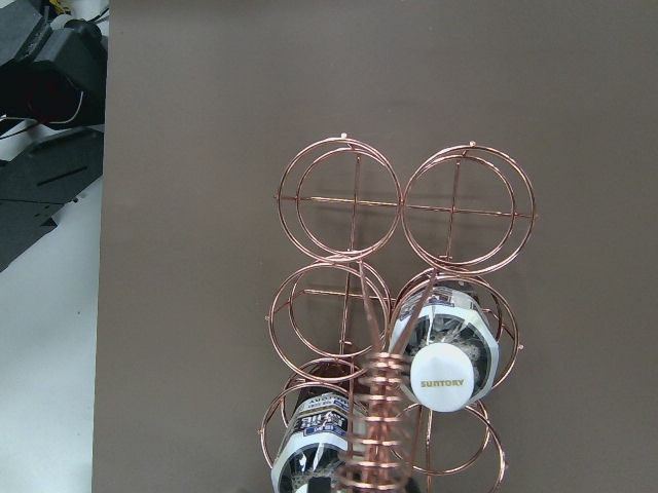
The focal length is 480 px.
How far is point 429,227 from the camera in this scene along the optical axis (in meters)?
0.445

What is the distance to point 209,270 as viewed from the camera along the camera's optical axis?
46.9 cm

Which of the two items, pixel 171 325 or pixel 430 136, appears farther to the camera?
pixel 171 325

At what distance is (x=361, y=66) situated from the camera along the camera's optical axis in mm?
445

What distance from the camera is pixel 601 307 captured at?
430 mm

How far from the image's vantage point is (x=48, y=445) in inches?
23.75

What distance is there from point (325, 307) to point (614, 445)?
0.957ft

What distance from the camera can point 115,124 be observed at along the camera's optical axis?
471 mm

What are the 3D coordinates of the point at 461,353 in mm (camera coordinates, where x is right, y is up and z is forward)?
(63, -50, 227)

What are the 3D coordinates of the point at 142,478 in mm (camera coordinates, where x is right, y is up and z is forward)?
(-190, -232, 484)

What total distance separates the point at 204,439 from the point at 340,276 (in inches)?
8.38

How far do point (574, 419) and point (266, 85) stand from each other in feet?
1.385

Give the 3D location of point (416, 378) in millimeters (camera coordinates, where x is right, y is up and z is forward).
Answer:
(42, -63, 233)

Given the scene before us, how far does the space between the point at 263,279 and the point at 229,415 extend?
0.139 metres

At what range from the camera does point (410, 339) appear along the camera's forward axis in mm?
262

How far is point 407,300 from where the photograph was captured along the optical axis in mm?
293

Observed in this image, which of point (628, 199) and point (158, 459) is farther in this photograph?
point (158, 459)

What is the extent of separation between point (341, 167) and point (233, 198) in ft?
0.356

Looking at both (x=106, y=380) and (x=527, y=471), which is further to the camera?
(x=106, y=380)

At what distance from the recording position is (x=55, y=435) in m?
0.602

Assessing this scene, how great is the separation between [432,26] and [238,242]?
0.889ft
